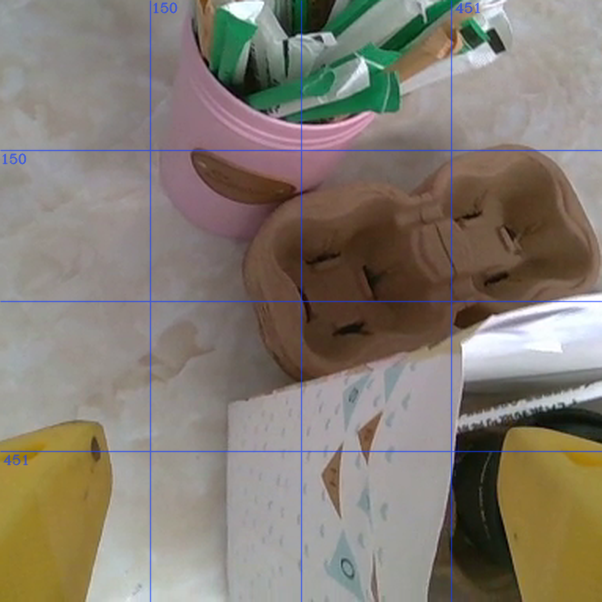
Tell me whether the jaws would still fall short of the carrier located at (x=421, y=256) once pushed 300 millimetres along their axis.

No.

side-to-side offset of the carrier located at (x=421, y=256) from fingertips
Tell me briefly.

Should be 66 millimetres right.

